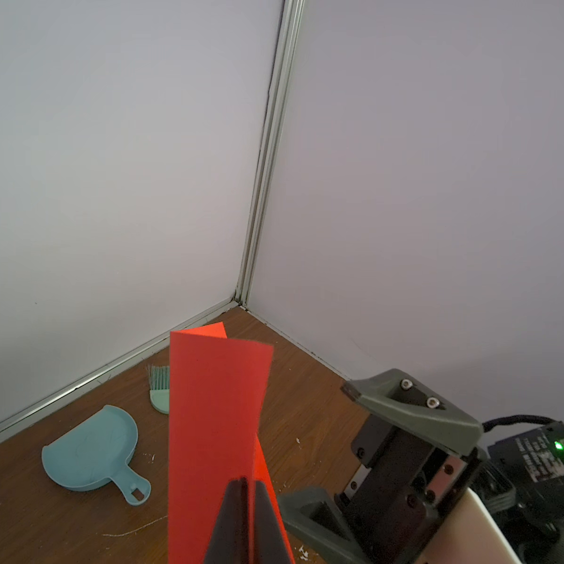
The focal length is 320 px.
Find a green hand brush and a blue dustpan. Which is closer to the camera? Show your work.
Green hand brush: at (158, 372), depth ≈ 68.2 cm
Blue dustpan: at (86, 459), depth ≈ 53.1 cm
Depths: 53.1 < 68.2
Closer: blue dustpan
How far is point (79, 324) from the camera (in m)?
0.584
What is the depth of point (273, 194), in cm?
75.5
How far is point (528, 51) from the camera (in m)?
0.427
